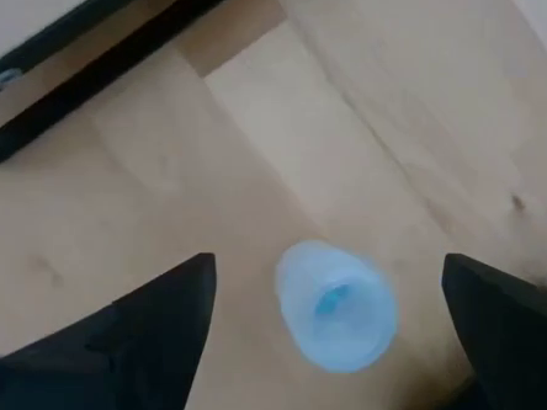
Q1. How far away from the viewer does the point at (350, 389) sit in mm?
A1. That's 175 mm.

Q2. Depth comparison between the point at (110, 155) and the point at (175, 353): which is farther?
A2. My answer is the point at (110, 155).

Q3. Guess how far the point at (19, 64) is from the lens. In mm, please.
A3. Roughly 121 mm.

